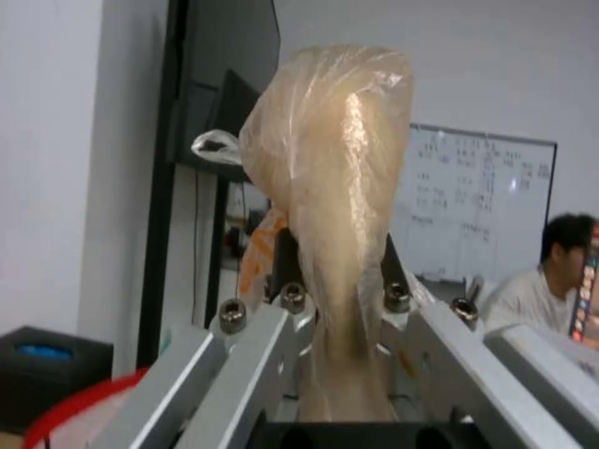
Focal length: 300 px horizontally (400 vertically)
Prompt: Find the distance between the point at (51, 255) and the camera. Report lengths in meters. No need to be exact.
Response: approx. 0.65 meters

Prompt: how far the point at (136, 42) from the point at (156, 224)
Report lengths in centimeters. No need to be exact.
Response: approx. 34 centimeters

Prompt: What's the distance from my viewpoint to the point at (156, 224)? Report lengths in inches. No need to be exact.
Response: approx. 30 inches

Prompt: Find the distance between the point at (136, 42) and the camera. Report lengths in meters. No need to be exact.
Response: approx. 0.75 meters

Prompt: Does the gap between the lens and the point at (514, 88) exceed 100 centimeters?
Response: yep

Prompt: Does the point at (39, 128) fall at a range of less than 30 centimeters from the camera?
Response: nope

